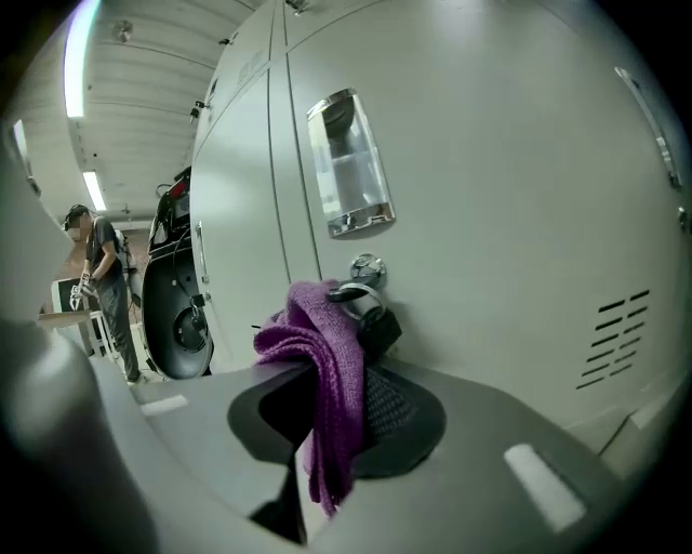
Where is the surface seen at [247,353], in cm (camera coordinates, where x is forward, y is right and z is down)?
(19.9, -13.9, 11.2)

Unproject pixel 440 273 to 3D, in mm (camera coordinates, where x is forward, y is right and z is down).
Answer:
(77, 49, -1)

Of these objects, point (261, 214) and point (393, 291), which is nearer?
point (393, 291)

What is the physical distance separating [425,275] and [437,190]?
44 millimetres

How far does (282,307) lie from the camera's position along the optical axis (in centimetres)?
14.0

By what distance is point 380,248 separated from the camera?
9.0 centimetres

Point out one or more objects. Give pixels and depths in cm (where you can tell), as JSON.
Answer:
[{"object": "person", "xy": [103, 280]}, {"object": "cloth", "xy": [319, 356], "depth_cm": 8.3}]

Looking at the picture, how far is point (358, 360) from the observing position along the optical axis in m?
0.08

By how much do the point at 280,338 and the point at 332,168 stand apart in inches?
4.47

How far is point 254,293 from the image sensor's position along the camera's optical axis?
0.16 m

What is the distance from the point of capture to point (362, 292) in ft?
0.33

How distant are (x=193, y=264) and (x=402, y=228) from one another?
0.40 meters

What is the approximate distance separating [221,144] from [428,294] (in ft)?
1.05

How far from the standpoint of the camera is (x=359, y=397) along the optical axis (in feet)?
0.25

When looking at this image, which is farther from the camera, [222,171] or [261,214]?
[222,171]

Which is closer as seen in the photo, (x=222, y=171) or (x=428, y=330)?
(x=428, y=330)

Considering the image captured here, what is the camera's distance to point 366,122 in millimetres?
79

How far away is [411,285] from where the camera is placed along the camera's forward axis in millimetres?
85
